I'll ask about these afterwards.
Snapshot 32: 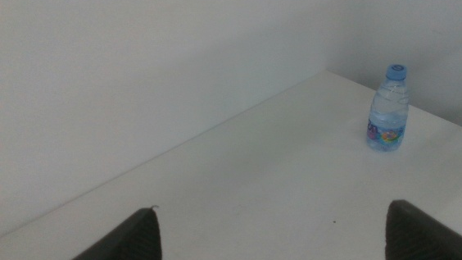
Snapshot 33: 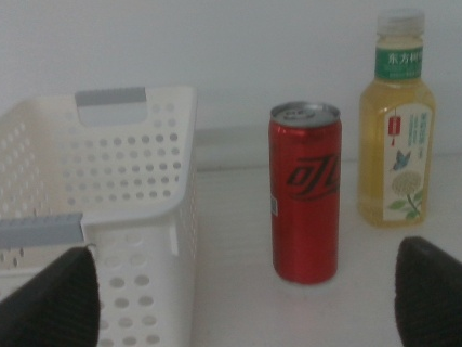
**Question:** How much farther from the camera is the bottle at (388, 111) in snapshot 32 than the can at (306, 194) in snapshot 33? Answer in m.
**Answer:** 0.254 meters

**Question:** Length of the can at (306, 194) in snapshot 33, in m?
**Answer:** About 0.156 meters

